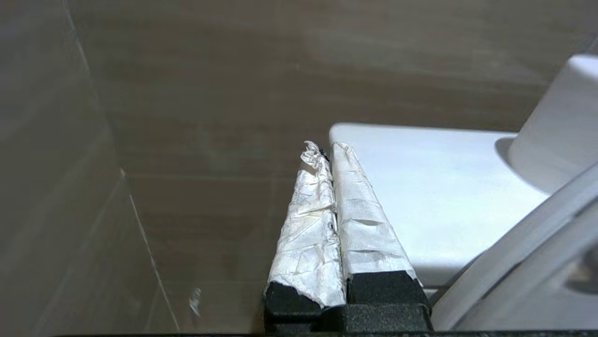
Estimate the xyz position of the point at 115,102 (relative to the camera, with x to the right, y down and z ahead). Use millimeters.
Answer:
(-219, -85, 358)

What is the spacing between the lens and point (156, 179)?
44.4cm

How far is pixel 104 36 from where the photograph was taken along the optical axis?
0.310 meters

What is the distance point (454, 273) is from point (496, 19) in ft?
1.006

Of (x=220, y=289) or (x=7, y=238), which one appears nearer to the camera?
(x=7, y=238)

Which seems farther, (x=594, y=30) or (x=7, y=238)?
(x=594, y=30)

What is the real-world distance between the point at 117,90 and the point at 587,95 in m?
0.446

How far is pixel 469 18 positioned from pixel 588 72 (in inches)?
6.14

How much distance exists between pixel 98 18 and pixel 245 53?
0.148 meters

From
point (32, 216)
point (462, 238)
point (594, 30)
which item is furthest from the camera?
point (594, 30)

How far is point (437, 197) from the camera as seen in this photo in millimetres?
241

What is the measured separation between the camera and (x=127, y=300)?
488 millimetres

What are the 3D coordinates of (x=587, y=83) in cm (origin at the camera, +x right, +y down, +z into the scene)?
(21.3, -6.6, 22.0)

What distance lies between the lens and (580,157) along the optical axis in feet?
0.792

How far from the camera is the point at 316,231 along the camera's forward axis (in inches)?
3.55

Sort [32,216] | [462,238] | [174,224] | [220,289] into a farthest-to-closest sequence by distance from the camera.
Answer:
[220,289]
[174,224]
[32,216]
[462,238]

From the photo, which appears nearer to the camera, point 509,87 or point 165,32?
point 165,32

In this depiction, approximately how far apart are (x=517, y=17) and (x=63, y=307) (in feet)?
1.967

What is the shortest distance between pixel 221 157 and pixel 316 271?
0.373 metres

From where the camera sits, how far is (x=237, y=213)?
0.514 metres

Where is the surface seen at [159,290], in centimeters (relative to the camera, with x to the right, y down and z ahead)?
(-29.7, 24.9, 63.8)

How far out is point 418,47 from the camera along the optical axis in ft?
1.164

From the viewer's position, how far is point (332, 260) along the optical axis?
8.2 centimetres
